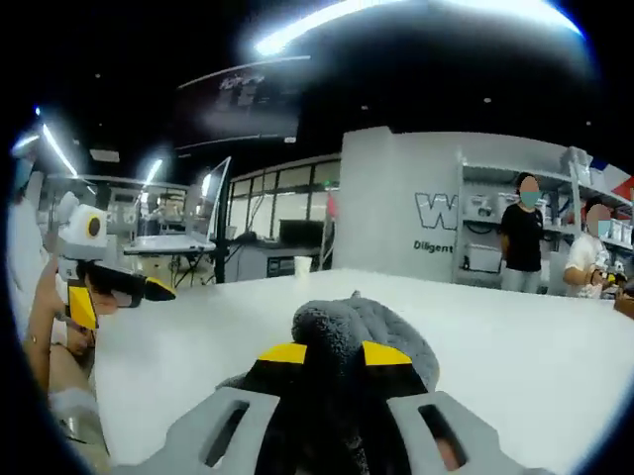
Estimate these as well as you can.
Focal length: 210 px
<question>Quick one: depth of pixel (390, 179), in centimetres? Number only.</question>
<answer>268.6</answer>
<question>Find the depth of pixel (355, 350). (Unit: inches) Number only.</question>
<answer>3.7</answer>
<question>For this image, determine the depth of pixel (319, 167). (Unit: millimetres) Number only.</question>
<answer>3981</answer>
